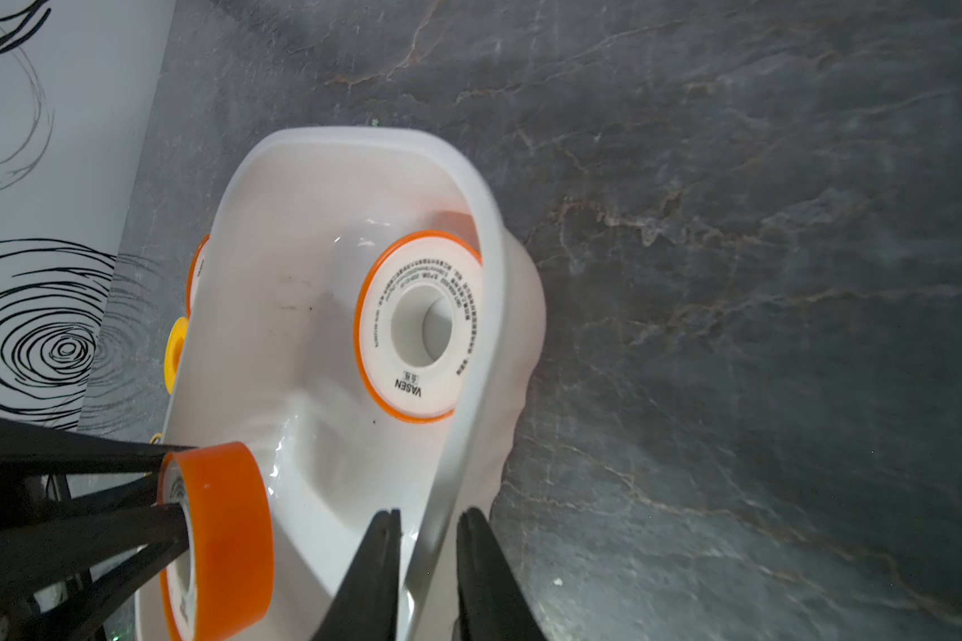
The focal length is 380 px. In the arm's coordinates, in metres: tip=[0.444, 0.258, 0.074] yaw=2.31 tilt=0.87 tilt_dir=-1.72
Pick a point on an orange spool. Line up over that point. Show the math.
Orange spool: pixel (219, 579)
Going straight down, the gripper lands at: (428, 527)
Error right in the image ≈ -0.082 m
Error up in the image ≈ -0.029 m
Image right, in the arm's axes = (cos(yaw), sin(yaw)) = (cos(2.31), sin(2.31)) = (-0.674, 0.739)
Image up, in the arm's axes = (-sin(yaw), cos(yaw)) = (-0.739, -0.674)
Move = error right × image right + error up × image up = -0.082 × (-0.674, 0.739) + (-0.029) × (-0.739, -0.674) = (0.077, -0.041) m
New position = tip + move = (0.444, 0.258) + (0.077, -0.041) = (0.521, 0.217) m
Distance to move = √(0.077² + (-0.041)²) = 0.087 m
Lined up already (within 0.02 m)? 0.087 ≥ 0.02, so no
